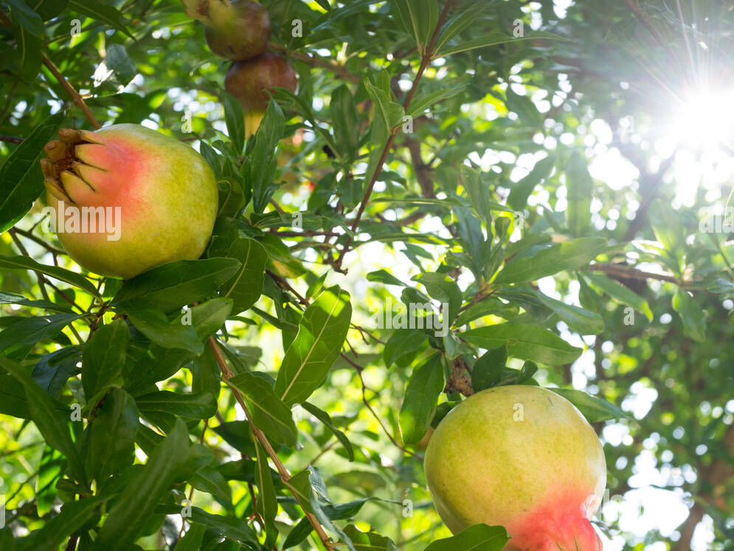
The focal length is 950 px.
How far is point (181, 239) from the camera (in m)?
0.416
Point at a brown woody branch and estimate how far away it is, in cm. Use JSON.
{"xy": [296, 493], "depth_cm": 40.3}
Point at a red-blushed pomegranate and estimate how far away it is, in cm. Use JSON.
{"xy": [523, 476], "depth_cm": 42.4}
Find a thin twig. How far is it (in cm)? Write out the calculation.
Pixel: (71, 92)
Edge pixels: (43, 55), (99, 127)
Size in pixels = √((99 − 43)² + (127 − 55)²) = 91 px
Real size ≈ 4.2 cm
Depth = focal length × real size / size in pixels = 950 × 4.2 / 91 = 43.8 cm
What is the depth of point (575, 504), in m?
0.435
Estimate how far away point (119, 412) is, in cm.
37.7
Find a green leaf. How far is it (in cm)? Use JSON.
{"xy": [134, 506], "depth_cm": 34.1}
